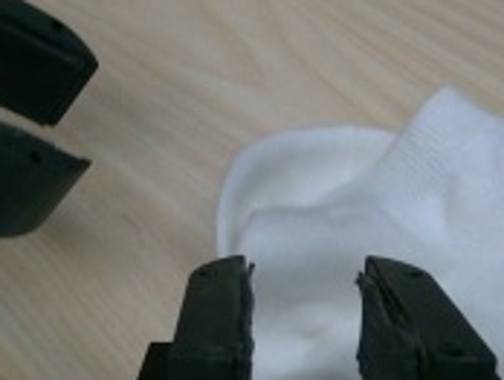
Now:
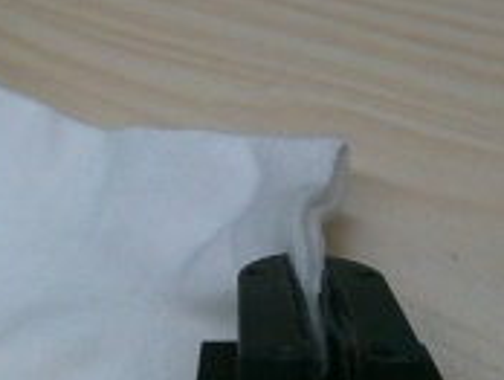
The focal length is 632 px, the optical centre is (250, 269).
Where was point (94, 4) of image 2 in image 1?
out of view
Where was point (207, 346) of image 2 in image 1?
on the gripper
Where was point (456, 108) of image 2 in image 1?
out of view
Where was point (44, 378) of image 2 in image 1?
out of view
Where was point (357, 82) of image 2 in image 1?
out of view
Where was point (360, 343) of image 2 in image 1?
on the gripper
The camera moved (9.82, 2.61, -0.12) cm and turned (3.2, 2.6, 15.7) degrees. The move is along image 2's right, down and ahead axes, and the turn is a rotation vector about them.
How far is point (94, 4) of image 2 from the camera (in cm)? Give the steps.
Match in image 1: out of view, so can't triangulate
Depth by eye ≈ 18.8 cm
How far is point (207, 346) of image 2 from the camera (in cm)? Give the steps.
Match in image 1: it moves with the camera, so can't triangulate
Depth by eye ≈ 8.7 cm
